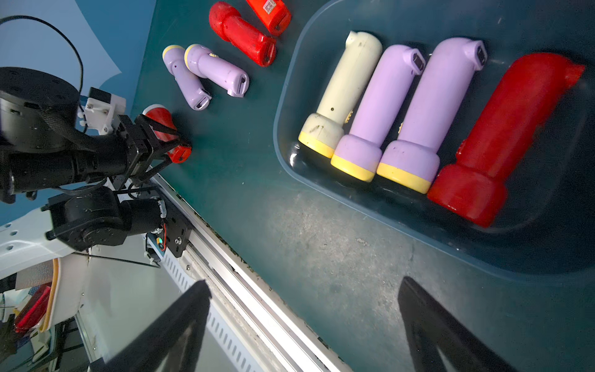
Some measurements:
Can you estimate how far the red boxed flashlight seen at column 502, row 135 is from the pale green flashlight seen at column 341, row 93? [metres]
0.136
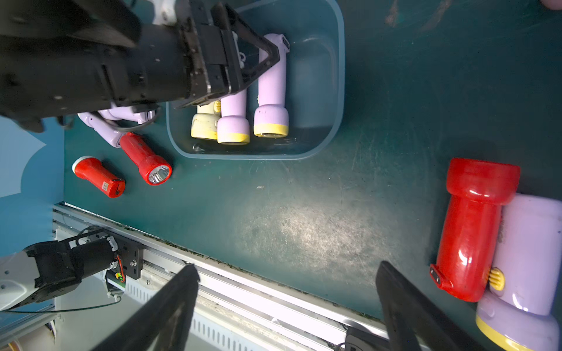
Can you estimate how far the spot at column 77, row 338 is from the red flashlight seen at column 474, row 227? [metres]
0.887
